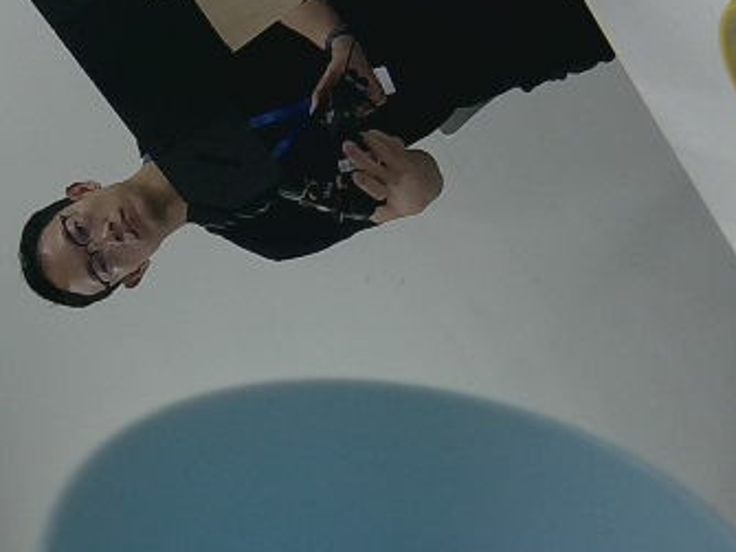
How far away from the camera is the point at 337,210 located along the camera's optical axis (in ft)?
5.20

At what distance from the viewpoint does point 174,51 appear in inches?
45.86

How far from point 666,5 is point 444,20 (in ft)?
1.76

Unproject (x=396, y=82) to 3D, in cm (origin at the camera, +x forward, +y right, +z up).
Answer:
(165.8, 4.5, 31.2)

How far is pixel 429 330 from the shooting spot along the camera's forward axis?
8.868 ft

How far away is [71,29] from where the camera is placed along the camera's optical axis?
44.54 inches

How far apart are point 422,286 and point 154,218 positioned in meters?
1.11

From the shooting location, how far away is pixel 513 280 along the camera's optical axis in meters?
2.71

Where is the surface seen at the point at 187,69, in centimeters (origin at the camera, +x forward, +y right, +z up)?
(117.3, -20.9, 24.1)

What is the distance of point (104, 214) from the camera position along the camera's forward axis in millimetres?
1665

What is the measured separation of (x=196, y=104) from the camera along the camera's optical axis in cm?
118.6

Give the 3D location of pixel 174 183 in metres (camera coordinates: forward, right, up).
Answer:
(1.210, -0.232, 0.111)

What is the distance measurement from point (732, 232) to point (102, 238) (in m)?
0.96

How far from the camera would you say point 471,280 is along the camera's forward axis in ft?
8.82

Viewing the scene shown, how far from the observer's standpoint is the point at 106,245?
1.67 metres
